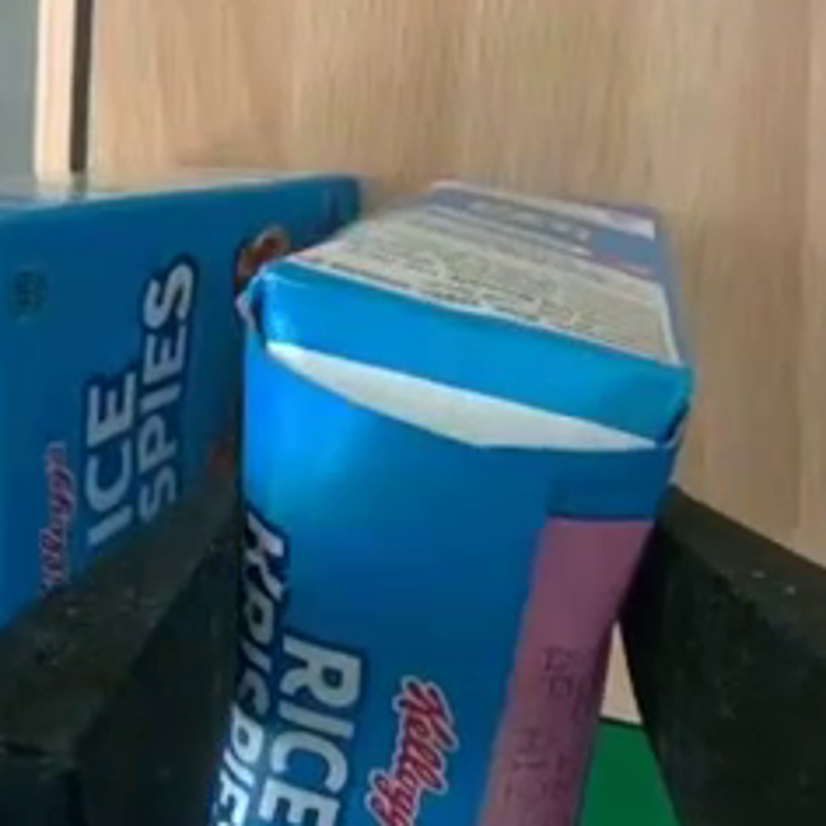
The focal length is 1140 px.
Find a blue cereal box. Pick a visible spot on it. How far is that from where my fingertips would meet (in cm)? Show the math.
Where the fingertips would meet: at (433, 528), depth ≈ 11.0 cm
Blue cereal box: at (425, 568), depth ≈ 9.1 cm
Forward = object depth - fingertip depth = 9.1 - 11.0 = -1.9 cm
Right of the fingertips ≈ -0.2 cm
Down from the fingertips ≈ 0.0 cm
Total distance = sqrt(forward^2 + right^2 + down^2) = sqrt((-1.9)^2 + (-0.2)^2 + 0.0^2) = 1.9 cm
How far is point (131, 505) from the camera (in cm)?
14.6
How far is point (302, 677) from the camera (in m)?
0.10
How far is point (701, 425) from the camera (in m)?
0.21
